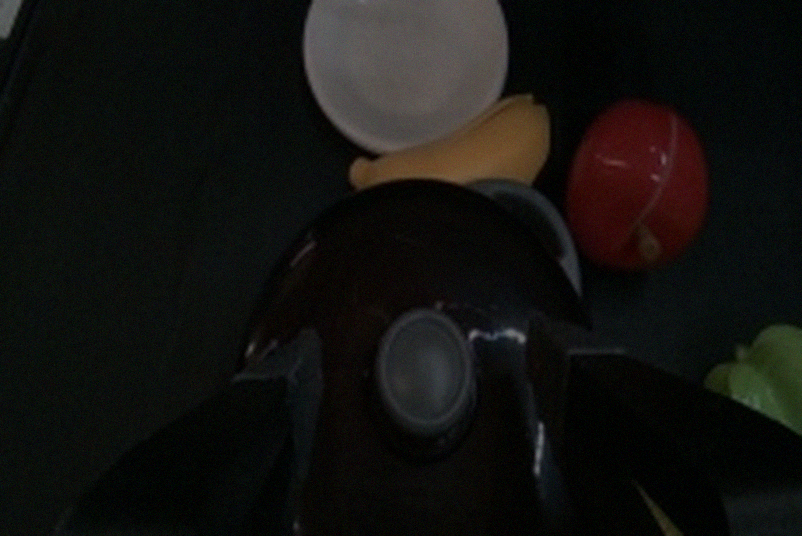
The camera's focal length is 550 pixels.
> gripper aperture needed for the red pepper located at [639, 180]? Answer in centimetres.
Approx. 5.3 cm.
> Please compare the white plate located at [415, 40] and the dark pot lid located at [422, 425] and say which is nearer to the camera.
The dark pot lid.
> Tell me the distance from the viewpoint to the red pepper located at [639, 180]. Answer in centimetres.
Approx. 21.1 cm.
